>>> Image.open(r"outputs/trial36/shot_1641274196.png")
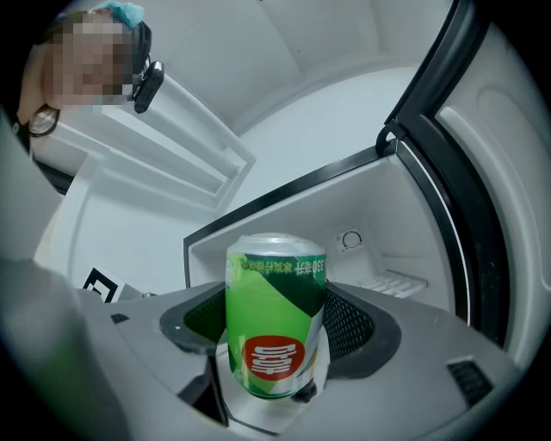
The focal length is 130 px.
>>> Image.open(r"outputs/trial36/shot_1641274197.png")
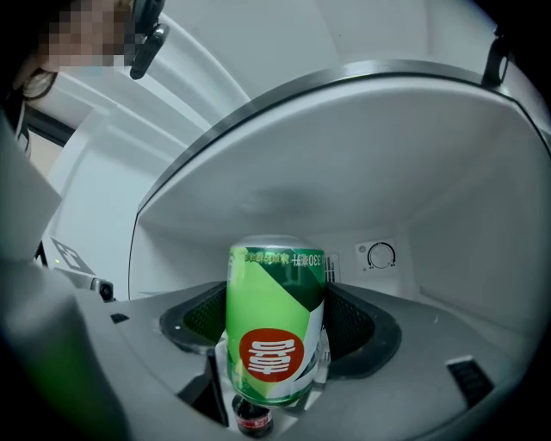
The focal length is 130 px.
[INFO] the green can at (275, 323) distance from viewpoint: 5.4 centimeters
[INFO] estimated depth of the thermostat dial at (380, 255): 16.6 centimeters
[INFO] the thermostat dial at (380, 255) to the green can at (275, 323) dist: 19.9 centimeters
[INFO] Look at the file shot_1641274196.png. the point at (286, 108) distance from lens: 101.6 centimeters
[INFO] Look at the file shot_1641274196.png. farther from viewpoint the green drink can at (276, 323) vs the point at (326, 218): the point at (326, 218)
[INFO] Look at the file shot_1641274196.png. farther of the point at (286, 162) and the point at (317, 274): the point at (286, 162)
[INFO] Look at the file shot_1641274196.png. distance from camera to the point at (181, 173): 90.2 centimeters
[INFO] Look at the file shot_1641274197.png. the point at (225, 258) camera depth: 26.9 centimeters
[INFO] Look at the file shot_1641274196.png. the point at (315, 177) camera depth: 14.9 centimeters
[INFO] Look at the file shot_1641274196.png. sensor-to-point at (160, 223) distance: 70.4 centimeters
